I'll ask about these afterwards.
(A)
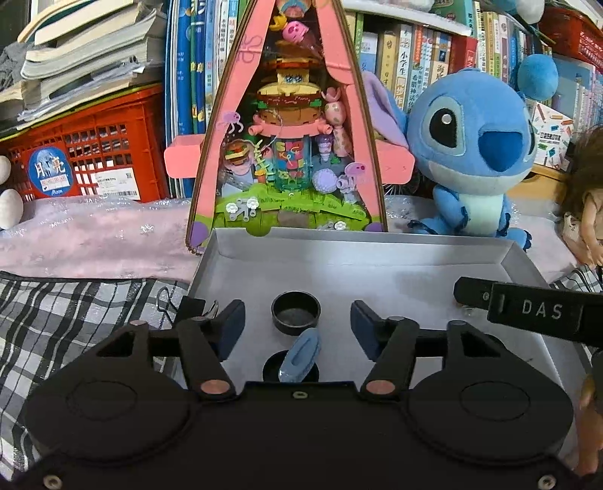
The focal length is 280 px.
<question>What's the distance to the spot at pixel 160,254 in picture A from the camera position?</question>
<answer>233 millimetres</answer>
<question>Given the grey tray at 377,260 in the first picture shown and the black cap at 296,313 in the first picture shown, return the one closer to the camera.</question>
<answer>The black cap</answer>
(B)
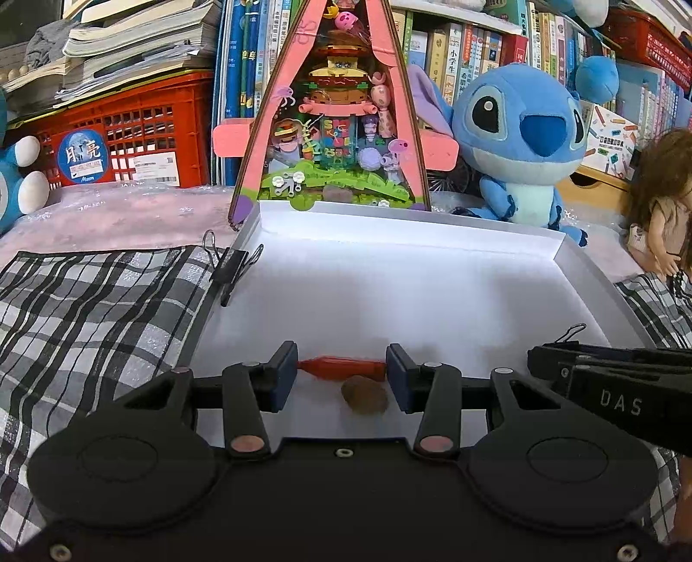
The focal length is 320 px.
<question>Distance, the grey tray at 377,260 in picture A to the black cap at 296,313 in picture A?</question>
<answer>85 millimetres</answer>
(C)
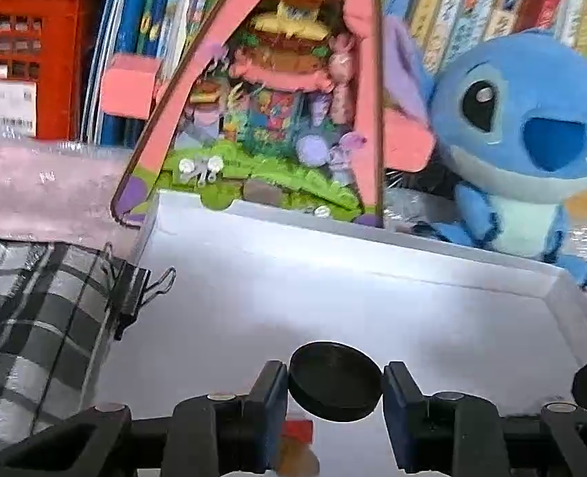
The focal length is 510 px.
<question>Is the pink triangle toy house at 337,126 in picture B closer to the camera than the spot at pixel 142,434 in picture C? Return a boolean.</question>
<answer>False</answer>
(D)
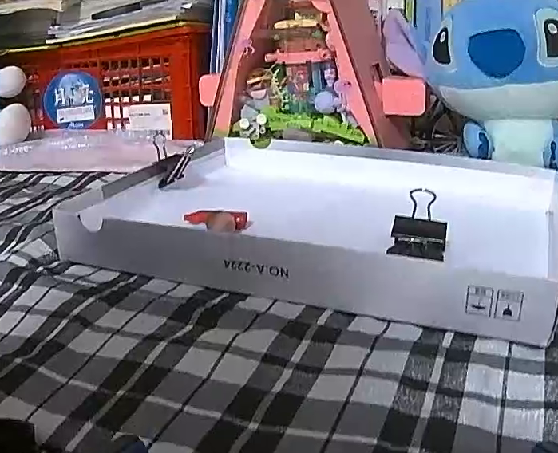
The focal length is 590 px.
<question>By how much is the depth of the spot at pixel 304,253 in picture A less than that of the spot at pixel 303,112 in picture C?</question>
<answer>77 millimetres</answer>
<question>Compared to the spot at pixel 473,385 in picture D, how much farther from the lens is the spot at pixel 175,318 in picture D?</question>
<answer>63 millimetres</answer>
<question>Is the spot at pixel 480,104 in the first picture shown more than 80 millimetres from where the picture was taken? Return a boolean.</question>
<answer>True</answer>
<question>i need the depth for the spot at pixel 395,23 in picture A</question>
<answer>246 millimetres</answer>
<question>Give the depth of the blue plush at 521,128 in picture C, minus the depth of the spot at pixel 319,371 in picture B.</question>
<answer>142 millimetres</answer>
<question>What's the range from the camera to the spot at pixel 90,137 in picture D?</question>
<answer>681 millimetres</answer>
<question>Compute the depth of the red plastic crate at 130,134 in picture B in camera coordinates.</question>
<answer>294 millimetres</answer>
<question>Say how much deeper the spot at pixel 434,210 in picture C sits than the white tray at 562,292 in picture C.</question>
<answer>73 millimetres</answer>
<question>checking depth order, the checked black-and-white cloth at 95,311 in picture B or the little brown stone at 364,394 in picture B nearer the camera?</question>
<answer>The little brown stone</answer>
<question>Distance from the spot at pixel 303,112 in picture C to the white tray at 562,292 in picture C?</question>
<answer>229 millimetres</answer>
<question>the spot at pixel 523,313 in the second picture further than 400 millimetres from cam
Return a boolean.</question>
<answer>False</answer>
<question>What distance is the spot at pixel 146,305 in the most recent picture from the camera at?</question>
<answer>307 millimetres</answer>
